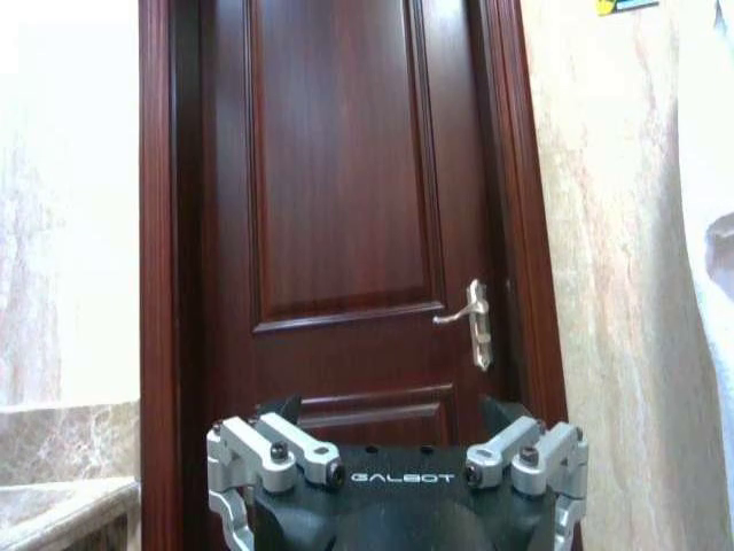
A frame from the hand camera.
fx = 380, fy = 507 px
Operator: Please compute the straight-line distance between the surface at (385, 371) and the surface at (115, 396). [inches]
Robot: About 22.2 inches.
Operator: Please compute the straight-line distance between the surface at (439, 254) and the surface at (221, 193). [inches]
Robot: About 20.9 inches.
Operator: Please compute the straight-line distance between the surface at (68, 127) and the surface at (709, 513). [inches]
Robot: About 56.3 inches.
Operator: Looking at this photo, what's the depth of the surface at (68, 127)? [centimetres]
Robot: Looks like 86.9 centimetres.
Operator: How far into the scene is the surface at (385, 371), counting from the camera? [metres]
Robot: About 0.821 metres.
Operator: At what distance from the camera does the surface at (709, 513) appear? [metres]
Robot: Roughly 0.644 metres.
